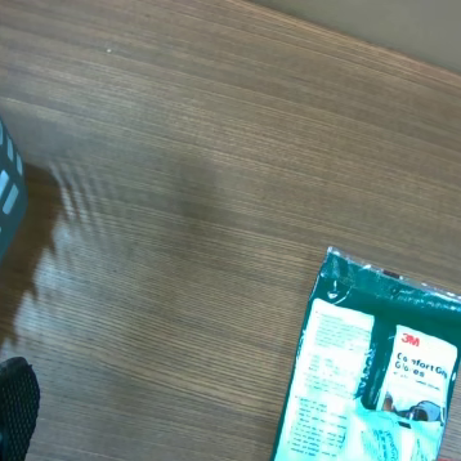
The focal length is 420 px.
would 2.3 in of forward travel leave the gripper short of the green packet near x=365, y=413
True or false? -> true
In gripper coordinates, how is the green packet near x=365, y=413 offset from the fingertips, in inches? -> Go 3.2 in right, 7.1 in down and 5.6 in forward.
